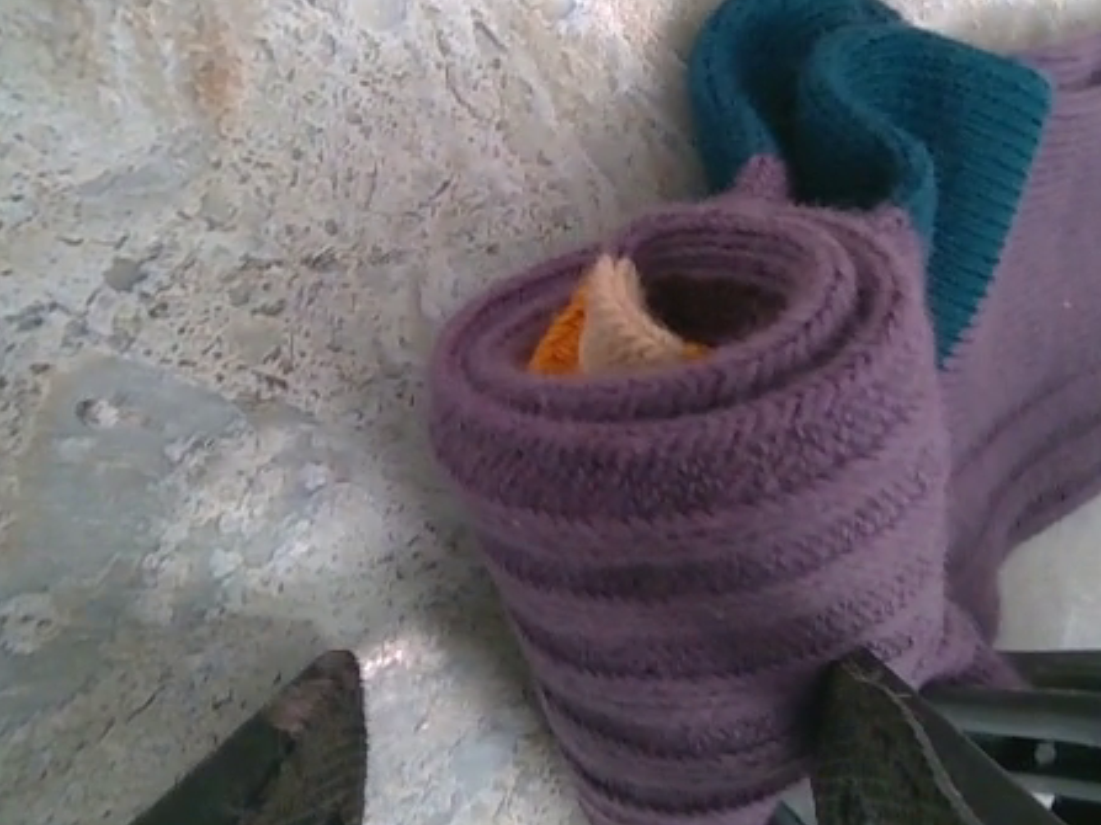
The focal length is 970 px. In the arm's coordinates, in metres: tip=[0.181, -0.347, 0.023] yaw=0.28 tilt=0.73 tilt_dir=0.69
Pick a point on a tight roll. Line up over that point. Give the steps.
Tight roll: pixel (715, 488)
Going straight down, the gripper lands at: (589, 701)
Error right in the image ≈ -0.001 m
Error up in the image ≈ 0.026 m
Image right, in the arm's axes = (cos(yaw), sin(yaw)) = (cos(0.28), sin(0.28)) = (0.961, 0.276)
Image up, in the arm's axes = (-sin(yaw), cos(yaw)) = (-0.276, 0.961)
Move = error right * image right + error up * image up = -0.001 * (0.961, 0.276) + 0.026 * (-0.276, 0.961) = (-0.008, 0.025) m
Goal = tip + move = (0.181, -0.347) + (-0.008, 0.025) = (0.173, -0.322) m
Length of the move = sqrt((-0.008)^2 + 0.025^2) = 0.026 m
Lined up before moving (within 0.02 m)? 0.026 >= 0.02, so no
